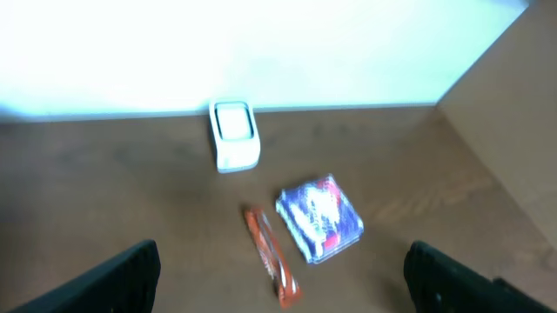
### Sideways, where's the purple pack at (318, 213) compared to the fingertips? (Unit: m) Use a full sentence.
The side-to-side move that centers the gripper on the purple pack at (318, 213) is 0.067 m to the right.

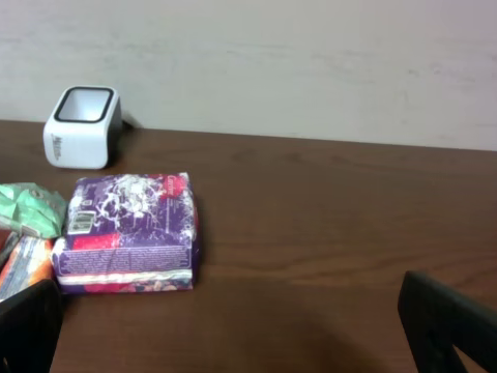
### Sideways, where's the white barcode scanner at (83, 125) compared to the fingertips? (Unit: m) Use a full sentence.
The side-to-side move that centers the gripper on the white barcode scanner at (83, 125) is 0.193 m to the left.

